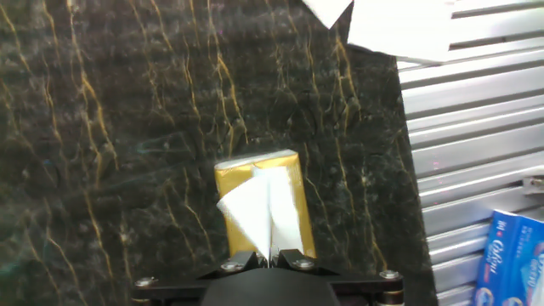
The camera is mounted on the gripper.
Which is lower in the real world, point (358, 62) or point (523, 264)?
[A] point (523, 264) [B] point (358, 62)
B
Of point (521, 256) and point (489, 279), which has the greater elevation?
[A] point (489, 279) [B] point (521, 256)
B
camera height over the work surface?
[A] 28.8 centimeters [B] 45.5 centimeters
B
